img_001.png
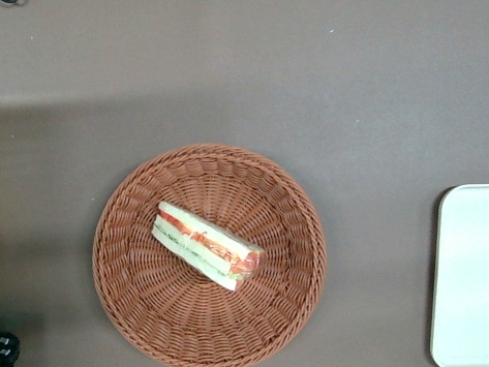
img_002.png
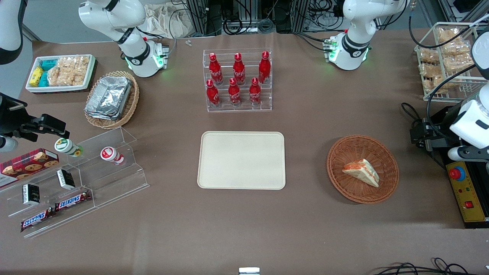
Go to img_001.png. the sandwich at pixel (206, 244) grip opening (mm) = 53
